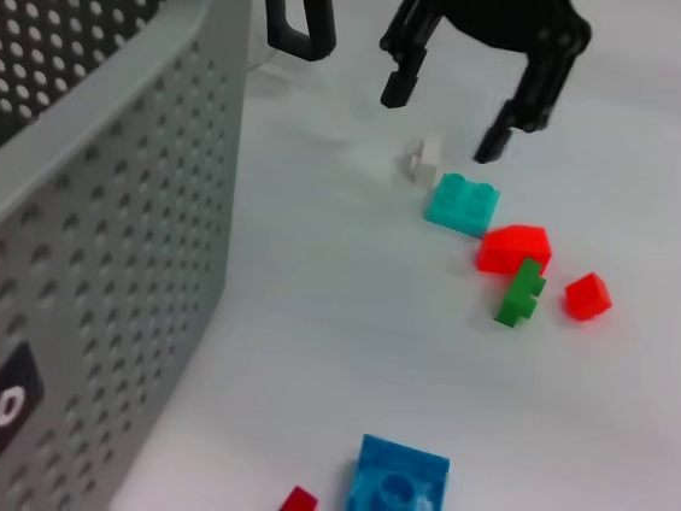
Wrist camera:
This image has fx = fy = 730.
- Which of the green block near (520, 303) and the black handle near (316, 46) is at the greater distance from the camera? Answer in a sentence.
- I think the black handle.
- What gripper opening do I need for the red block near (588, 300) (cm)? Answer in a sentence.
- My estimate is 1.9 centimeters.
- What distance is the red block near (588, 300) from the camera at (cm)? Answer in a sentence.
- It's roughly 32.3 centimeters from the lens.
